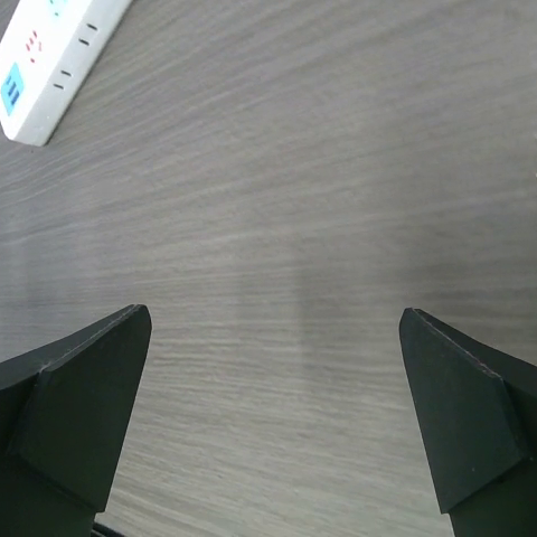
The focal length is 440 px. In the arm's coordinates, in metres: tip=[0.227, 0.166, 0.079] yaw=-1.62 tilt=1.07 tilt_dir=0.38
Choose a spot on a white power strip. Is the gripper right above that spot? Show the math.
White power strip: at (53, 41)
Spot straight below the gripper: (360, 313)
Offset right in the picture ≈ -0.223 m
Offset up in the picture ≈ 0.189 m
Picture right, in the arm's axes = (cos(yaw), sin(yaw)) = (cos(-1.62), sin(-1.62)) = (-0.049, -0.999)
Picture up, in the arm's axes = (-sin(yaw), cos(yaw)) = (0.999, -0.049)
Move = offset right * picture right + offset up * picture up = -0.223 * (-0.049, -0.999) + 0.189 * (0.999, -0.049) = (0.200, 0.214) m
Target = tip + move = (0.227, 0.166) + (0.200, 0.214) = (0.427, 0.380) m
Distance to move = sqrt(0.200^2 + 0.214^2) = 0.293 m
Lined up (within 0.02 m)? 0.293 >= 0.02, so no
